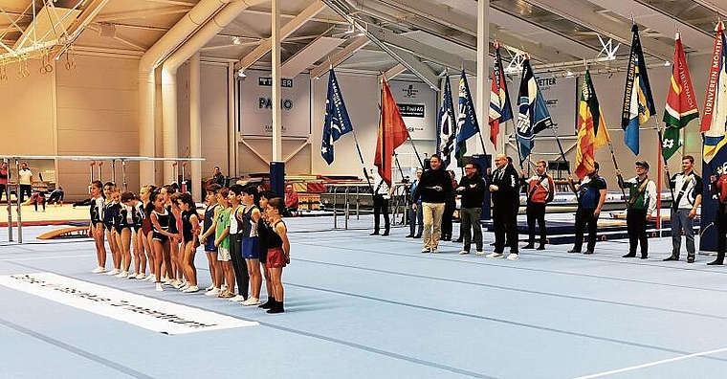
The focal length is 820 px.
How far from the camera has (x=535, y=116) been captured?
692 inches

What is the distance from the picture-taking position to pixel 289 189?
27.1m

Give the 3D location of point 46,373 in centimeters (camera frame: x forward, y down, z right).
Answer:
(604, 136, -233)

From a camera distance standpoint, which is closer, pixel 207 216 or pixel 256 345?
pixel 256 345

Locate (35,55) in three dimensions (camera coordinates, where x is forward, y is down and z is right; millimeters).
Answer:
(24172, -3962, -9659)

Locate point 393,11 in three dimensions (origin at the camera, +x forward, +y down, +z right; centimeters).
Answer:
(2741, -596, 101)

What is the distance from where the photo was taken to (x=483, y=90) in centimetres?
2000

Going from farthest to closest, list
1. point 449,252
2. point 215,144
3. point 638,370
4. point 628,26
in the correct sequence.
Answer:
point 215,144 > point 628,26 > point 449,252 > point 638,370

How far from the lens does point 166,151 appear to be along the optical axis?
31.1m

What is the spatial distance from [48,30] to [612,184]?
22857 millimetres

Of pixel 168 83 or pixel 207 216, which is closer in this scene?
pixel 207 216

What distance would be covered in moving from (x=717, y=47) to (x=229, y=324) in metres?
9.61

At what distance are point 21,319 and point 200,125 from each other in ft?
82.0

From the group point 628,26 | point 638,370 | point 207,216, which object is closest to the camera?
point 638,370

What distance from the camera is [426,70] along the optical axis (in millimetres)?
37250

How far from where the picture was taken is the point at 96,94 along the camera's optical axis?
31.4m

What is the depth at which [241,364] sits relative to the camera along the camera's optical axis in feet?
20.7

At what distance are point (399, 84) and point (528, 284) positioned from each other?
28895mm

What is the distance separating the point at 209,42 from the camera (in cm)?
3209

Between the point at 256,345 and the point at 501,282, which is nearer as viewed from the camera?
the point at 256,345

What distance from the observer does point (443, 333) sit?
7582 mm

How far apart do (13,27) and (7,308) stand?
2113cm

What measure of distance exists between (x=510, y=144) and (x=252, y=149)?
11286 mm
